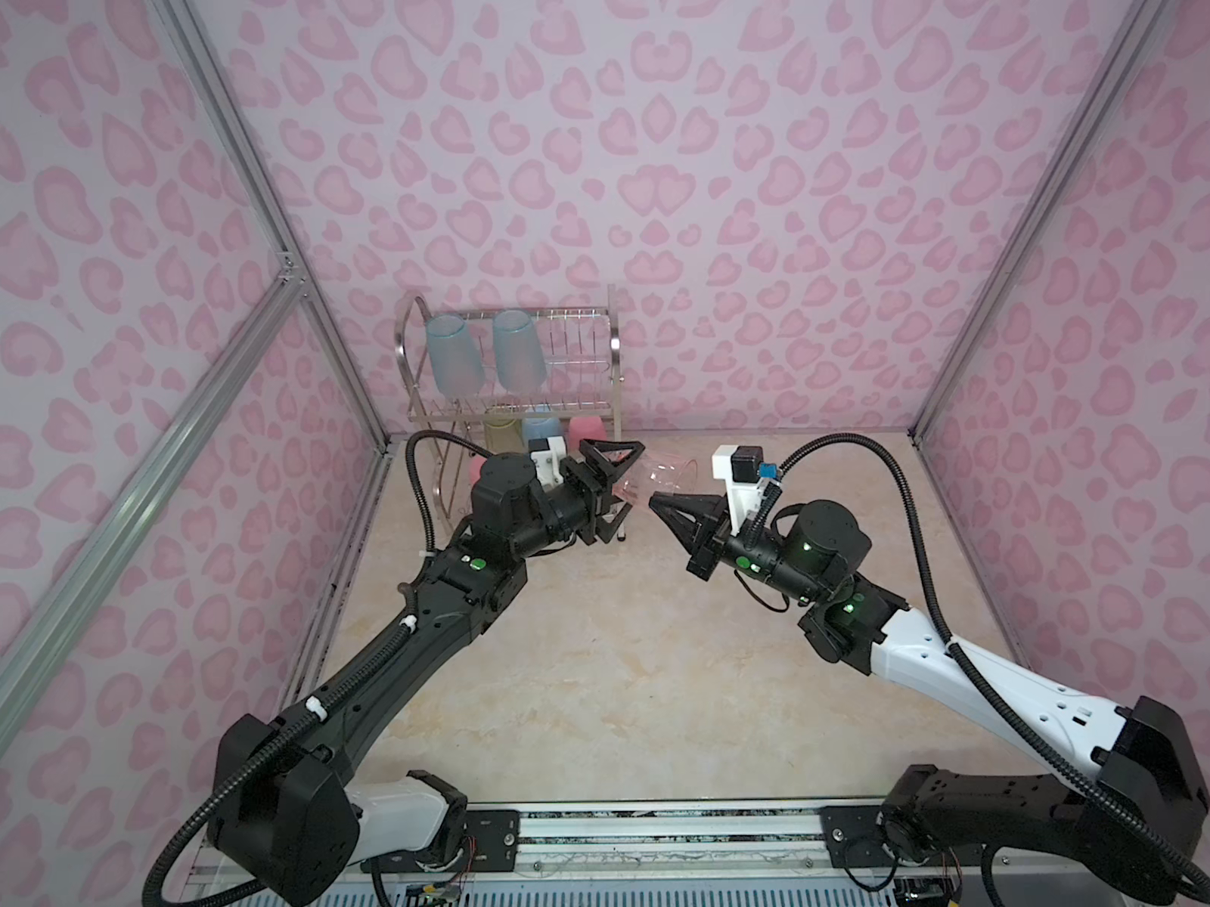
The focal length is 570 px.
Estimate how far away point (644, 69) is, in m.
0.77
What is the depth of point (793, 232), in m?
0.94
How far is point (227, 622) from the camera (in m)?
0.81
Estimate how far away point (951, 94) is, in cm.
78.8
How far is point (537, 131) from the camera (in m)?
0.83
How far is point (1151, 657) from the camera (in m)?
0.74
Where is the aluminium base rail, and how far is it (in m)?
(564, 847), 0.759 m
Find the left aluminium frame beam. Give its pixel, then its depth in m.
(289, 284), 0.907 m
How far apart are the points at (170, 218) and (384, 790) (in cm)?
73.4
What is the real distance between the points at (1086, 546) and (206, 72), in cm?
138.0
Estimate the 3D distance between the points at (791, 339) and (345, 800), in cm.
99.8
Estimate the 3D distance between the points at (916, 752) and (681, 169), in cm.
94.2
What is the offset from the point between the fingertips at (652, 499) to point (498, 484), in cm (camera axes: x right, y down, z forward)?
-15.7, -1.7, -10.5
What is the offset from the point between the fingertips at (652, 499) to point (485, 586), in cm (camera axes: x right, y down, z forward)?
-16.8, 8.1, -11.4
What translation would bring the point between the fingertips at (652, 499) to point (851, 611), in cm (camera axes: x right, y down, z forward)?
19.4, 11.0, -9.8
